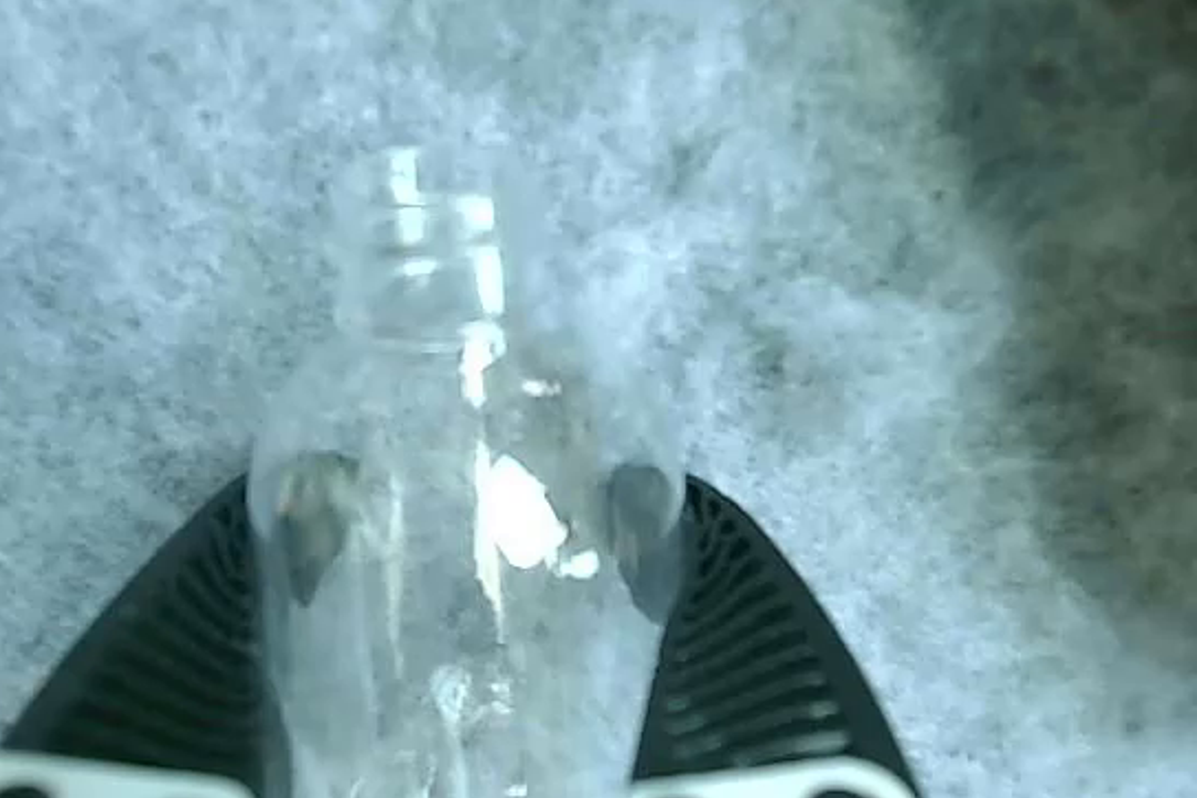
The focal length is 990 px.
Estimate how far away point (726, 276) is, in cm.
10.7
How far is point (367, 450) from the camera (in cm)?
10.0
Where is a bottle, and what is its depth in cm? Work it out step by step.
Position in the image: (470, 578)
Edge pixels: (250, 483), (682, 483)
Apparent span = 682 - 250 = 432 px
Actual span: about 4.7 cm
Depth = focal length * actual span / apparent span = 990 * 4.7 / 432 = 10.8 cm
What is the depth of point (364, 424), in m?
0.100
